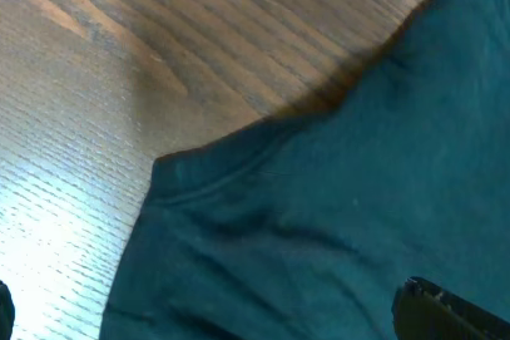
Horizontal alignment with the garment at (434, 185) requires moving which way, left or right?
right

Is the garment at (434, 185) beyond where the jaws end up after a 40 centimetres advance along their pointing direction? Answer yes or no.
no

